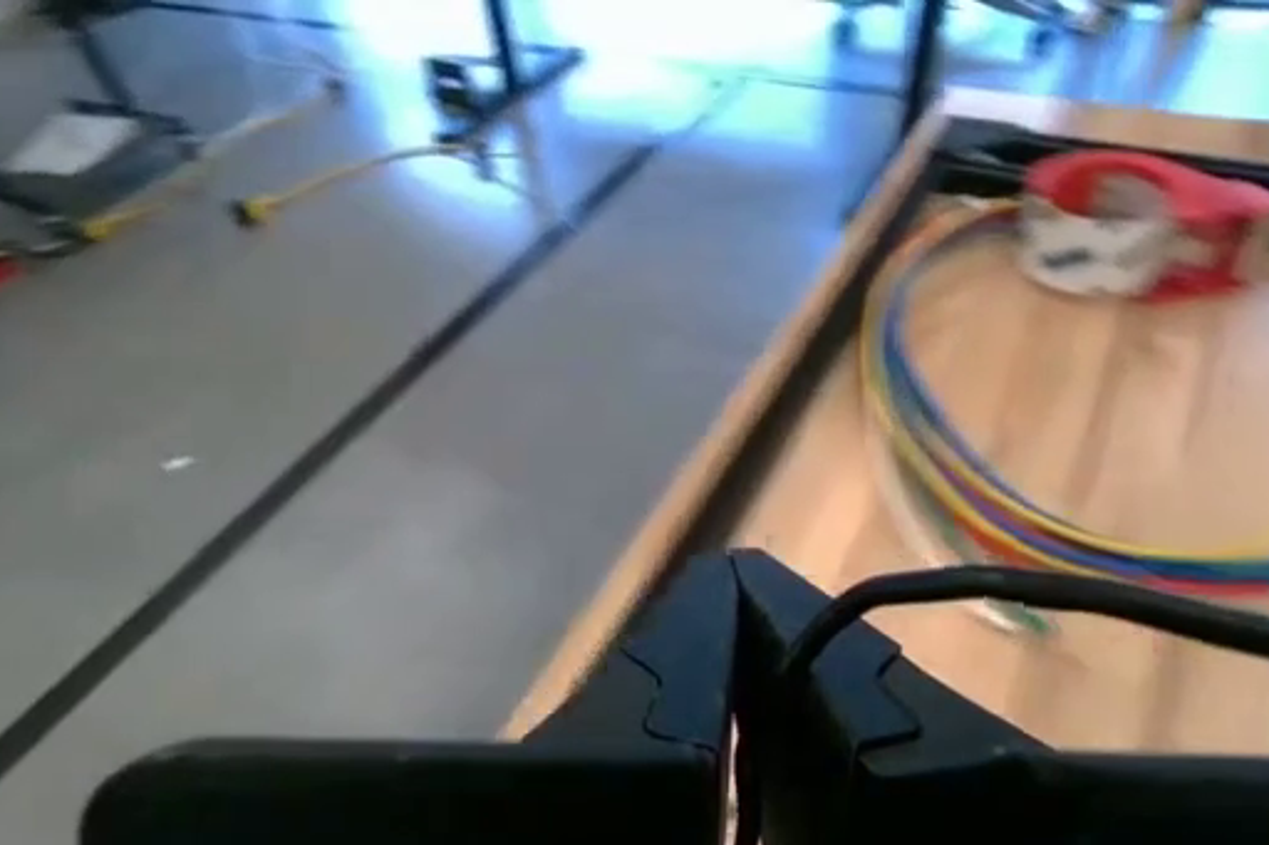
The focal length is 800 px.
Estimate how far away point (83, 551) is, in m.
1.56
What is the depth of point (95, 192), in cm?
248.9
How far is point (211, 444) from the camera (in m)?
1.74
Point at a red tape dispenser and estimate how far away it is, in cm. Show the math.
Location: (1148, 231)
Opposite edges: (1154, 301), (1162, 160)
Size in pixels = sqrt((1162 - 1154)**2 + (301 - 160)**2) = 141 px
Actual size ~ 8.6 cm
Depth = focal length * actual size / size in pixels = 800 * 8.6 / 141 = 48.8 cm
